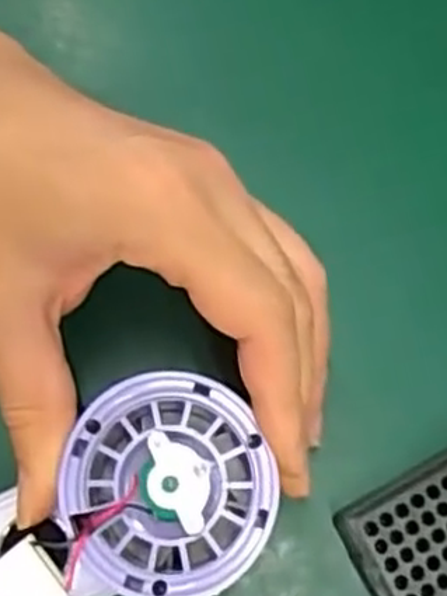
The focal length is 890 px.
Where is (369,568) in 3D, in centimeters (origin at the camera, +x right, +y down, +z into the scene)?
(4.6, 8.4, 30.0)

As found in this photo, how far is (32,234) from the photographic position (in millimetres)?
252

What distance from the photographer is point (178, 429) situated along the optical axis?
27.7 centimetres

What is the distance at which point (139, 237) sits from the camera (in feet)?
0.797

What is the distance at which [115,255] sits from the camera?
24.9cm

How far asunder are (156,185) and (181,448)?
8.3cm

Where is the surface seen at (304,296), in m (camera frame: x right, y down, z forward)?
(0.024, -0.001, 0.274)

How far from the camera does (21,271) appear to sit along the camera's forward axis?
0.258 metres

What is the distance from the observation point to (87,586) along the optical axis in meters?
0.276

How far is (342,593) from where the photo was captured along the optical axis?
1.029 ft

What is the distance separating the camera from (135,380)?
0.884ft

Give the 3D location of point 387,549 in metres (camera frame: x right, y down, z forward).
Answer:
(0.052, 0.079, 0.303)

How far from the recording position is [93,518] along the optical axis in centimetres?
26.7

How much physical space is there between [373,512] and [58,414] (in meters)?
0.111
